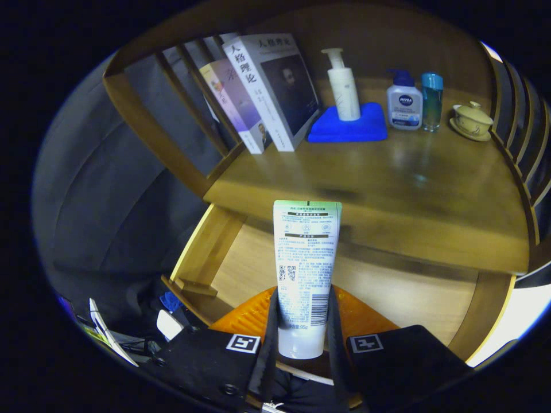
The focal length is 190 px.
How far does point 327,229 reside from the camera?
99mm

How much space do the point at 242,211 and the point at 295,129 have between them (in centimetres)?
18.1

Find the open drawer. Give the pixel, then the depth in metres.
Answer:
[380, 281], 0.239 metres

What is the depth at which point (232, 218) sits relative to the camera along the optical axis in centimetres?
38.3

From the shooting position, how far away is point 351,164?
251 millimetres

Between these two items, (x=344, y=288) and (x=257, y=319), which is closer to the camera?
(x=257, y=319)

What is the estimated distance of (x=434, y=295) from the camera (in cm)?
17.9

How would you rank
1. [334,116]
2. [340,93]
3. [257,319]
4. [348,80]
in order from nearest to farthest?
[257,319]
[348,80]
[340,93]
[334,116]

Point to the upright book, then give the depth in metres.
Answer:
(274, 86), 0.229 metres

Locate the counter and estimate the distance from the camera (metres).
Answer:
[395, 178], 0.206 metres

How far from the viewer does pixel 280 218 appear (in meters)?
0.105

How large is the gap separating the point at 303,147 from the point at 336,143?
5.9cm

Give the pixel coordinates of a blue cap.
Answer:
(403, 79)

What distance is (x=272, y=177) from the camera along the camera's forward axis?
29.9 cm

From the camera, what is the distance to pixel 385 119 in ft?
0.933

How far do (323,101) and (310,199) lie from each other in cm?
29.0

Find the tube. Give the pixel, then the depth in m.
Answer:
(303, 275), 0.105 m

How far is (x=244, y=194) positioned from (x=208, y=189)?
99 millimetres

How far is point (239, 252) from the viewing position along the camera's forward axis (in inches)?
14.87

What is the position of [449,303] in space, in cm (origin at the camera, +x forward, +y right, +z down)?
(15.5, 26.2, 17.5)

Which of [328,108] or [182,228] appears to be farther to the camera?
[182,228]

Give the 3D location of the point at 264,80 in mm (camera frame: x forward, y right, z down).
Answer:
(209, -26, -204)
